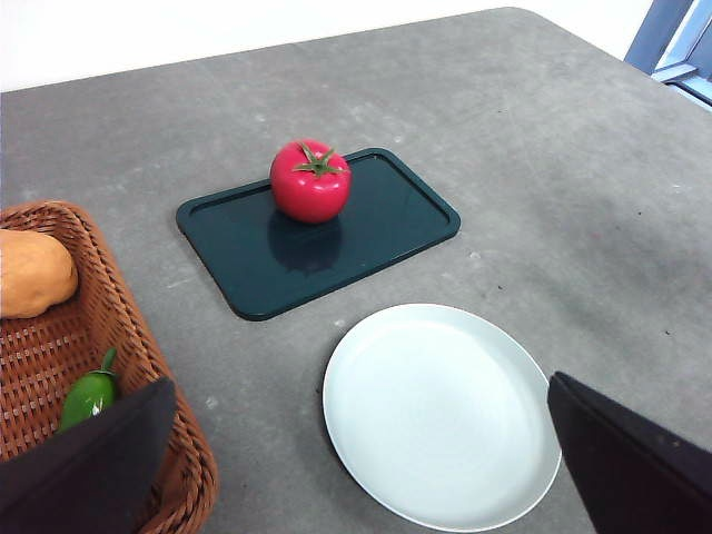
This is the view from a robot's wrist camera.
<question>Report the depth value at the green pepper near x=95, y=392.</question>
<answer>32.6cm</answer>
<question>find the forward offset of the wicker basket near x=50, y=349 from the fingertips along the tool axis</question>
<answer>23.0cm</answer>
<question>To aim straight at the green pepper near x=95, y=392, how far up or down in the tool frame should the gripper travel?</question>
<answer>down: 11.8cm</answer>
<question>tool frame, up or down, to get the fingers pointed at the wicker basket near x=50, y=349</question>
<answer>down</answer>
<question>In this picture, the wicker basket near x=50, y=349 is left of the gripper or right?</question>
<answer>left</answer>
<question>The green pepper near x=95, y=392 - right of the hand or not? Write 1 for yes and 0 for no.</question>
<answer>0</answer>
